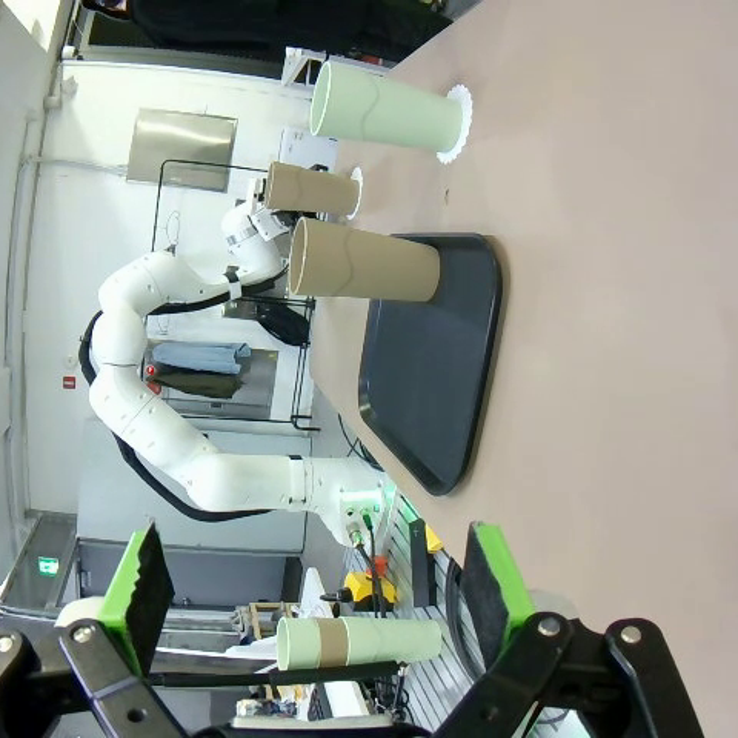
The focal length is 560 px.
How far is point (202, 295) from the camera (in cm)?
119.2
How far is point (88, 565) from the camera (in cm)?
471.3
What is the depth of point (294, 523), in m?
4.731
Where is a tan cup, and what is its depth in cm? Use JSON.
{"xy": [337, 260], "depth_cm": 56.3}
